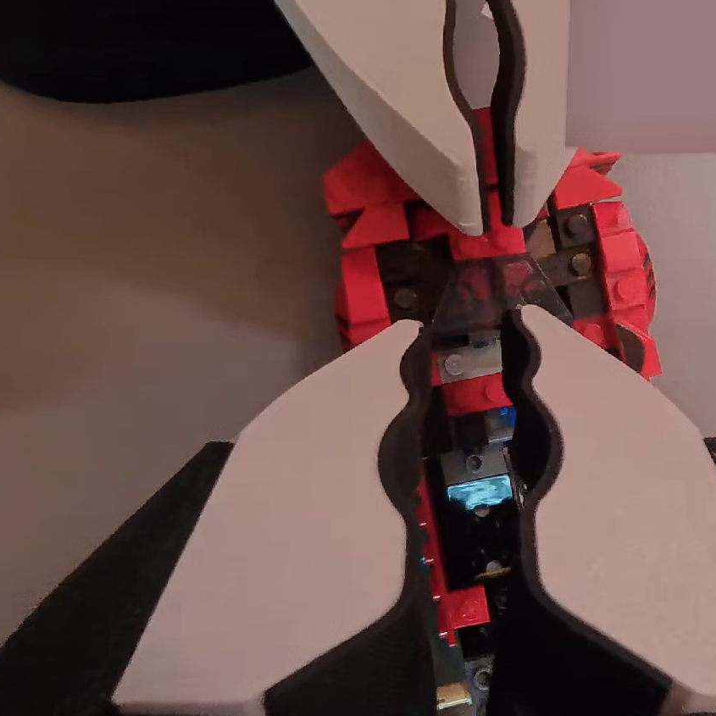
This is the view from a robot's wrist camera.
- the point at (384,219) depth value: 156 mm.
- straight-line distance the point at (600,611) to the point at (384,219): 108 mm.
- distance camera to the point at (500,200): 131 mm.
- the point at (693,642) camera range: 62 mm.
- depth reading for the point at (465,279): 150 mm.
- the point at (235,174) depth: 186 mm.
